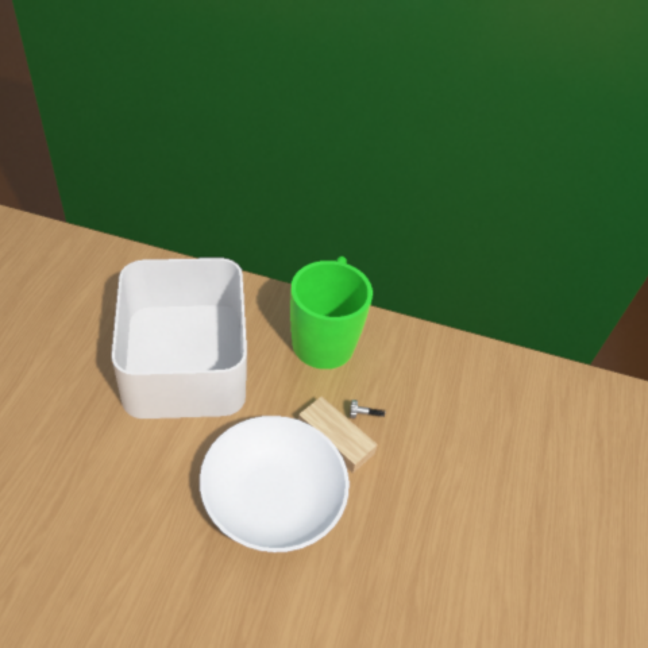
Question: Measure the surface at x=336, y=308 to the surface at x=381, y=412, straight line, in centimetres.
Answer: 13 cm.

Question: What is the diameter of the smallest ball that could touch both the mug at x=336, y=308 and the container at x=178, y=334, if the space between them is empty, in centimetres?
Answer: 5 cm.

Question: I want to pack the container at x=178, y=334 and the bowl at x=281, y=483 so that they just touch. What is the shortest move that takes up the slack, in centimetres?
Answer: 3 cm.

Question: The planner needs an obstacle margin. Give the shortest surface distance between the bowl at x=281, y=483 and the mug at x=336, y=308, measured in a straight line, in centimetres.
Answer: 8 cm.

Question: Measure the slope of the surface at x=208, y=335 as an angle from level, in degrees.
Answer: 0°.

